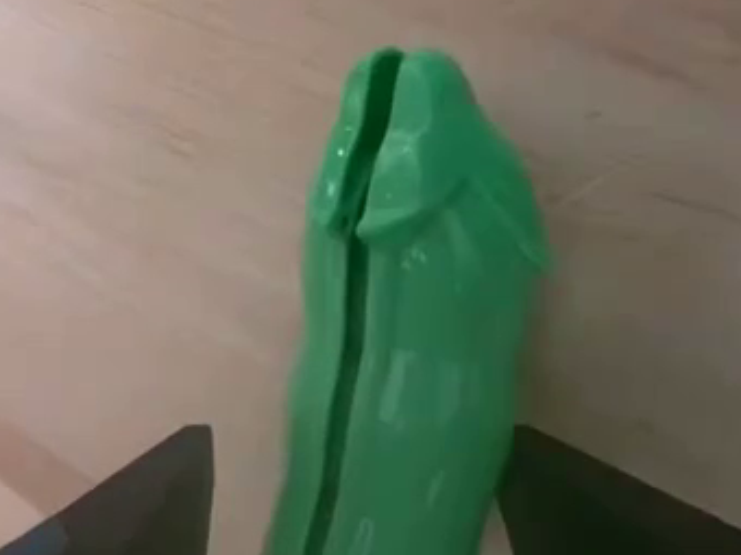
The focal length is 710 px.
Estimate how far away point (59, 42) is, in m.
0.134
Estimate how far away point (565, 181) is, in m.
0.103
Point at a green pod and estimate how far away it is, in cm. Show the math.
Location: (423, 238)
Edges: (293, 376), (516, 406)
Size in pixels = sqrt((516 - 293)^2 + (406 - 376)^2) = 225 px
Real size: about 3.0 cm
Depth = focal length * real size / size in pixels = 710 * 3.0 / 225 = 9.5 cm
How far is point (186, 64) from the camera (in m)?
0.124
